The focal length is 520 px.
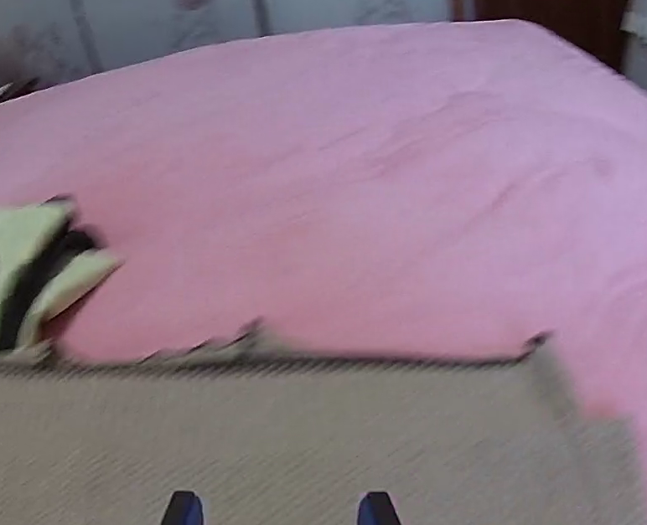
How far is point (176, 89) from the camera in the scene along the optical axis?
0.932 metres

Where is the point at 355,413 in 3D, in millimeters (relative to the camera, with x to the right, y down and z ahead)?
(18, 79, 262)

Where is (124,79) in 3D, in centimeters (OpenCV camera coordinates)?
(-45.8, -46.2, 111.7)

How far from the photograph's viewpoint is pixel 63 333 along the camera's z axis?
369 millimetres

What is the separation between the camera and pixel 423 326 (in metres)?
0.328

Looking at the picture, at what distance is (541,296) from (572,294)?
0.085ft

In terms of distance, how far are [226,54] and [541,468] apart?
3.697 feet

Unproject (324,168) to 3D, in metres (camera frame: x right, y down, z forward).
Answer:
(0.002, -0.101, 0.542)

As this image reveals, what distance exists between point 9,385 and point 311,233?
266 mm

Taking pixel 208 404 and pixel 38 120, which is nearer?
pixel 208 404

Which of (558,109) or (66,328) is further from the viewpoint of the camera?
(558,109)

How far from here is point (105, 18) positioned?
1.746m

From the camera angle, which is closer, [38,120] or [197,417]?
[197,417]

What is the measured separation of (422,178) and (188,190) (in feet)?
0.809

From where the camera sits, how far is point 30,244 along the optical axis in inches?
15.28

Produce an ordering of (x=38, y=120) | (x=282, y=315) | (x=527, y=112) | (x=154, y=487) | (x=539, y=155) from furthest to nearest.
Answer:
(x=38, y=120), (x=527, y=112), (x=539, y=155), (x=282, y=315), (x=154, y=487)

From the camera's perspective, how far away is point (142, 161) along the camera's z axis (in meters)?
0.647

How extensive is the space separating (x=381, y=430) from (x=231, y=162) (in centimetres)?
41.7

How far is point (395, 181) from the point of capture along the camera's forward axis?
49.8 centimetres

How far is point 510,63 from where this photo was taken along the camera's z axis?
2.760 feet

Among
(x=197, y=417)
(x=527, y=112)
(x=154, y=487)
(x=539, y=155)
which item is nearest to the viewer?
(x=154, y=487)

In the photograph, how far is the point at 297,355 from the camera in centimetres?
29.0

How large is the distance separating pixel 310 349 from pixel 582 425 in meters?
0.171
